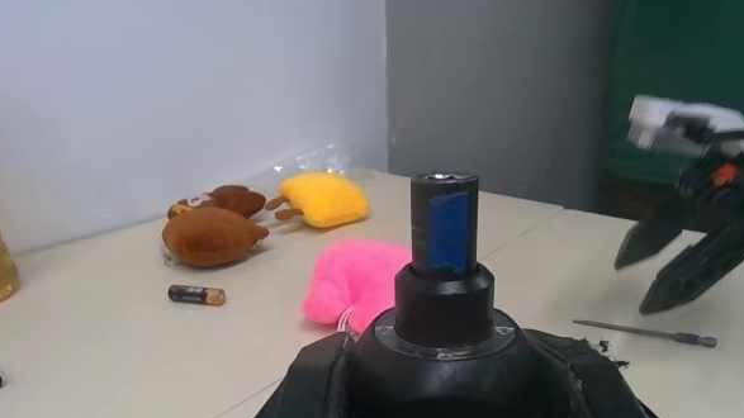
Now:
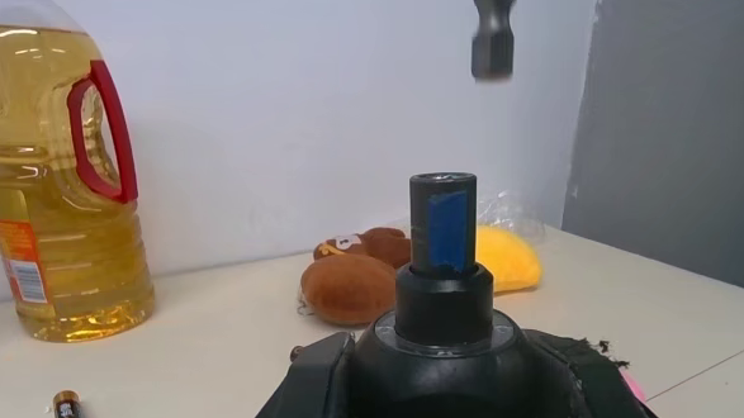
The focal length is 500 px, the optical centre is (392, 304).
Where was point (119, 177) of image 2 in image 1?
out of view
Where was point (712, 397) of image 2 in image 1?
[493, 269]
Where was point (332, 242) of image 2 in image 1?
[184, 202]
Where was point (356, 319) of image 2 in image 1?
[219, 259]
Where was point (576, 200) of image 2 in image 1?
[396, 146]
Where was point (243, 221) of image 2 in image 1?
[91, 193]
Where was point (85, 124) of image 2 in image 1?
out of view
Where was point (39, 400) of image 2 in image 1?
out of view
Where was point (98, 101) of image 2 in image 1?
out of view
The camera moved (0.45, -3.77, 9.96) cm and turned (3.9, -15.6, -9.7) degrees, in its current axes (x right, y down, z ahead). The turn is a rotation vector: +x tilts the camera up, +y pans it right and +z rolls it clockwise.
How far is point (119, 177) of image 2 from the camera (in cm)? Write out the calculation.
Match in image 1: out of view, so can't triangulate
Depth by eye ≈ 37.5 cm
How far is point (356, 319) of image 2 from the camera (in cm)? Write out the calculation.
Match in image 1: (219, 259)
Lens distortion: small
Corrected for the turn = (219, 259) rotated by (-3.9, 15.6, 9.7) degrees = (368, 279)
Parallax in y = 279 − 319 = -40 px
Pixels from centre = 279 − 304 = -25 px
Depth = (focal length × move down − pixels from centre × move ahead) ÷ parallax = (500 × (-3.77) − (-25) × 9.96) ÷ (-40) = (-1885 − (-249)) ÷ (-40) = -1636 ÷ (-40) = 40.9 cm
